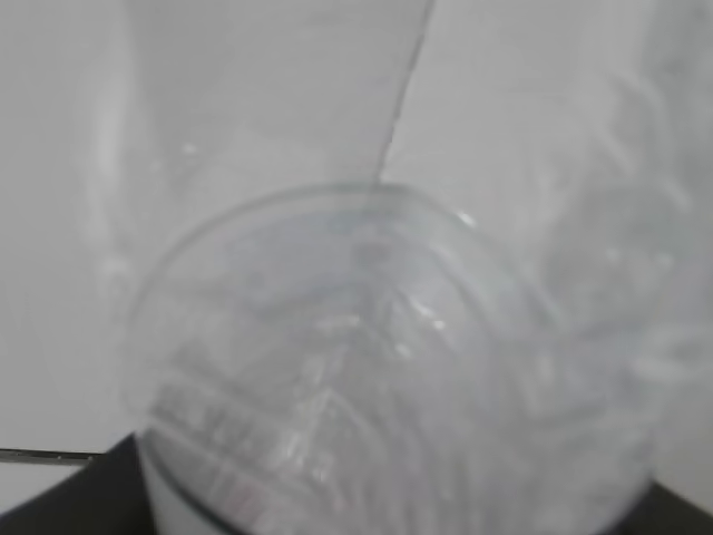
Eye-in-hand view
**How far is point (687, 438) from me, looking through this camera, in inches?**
Its depth is about 6.3 in.

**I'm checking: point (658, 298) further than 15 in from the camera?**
No

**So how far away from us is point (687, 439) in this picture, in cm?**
16.1 cm or so.

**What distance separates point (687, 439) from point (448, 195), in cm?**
roughly 13.1 cm

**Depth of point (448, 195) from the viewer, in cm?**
Roughly 24.8 cm.

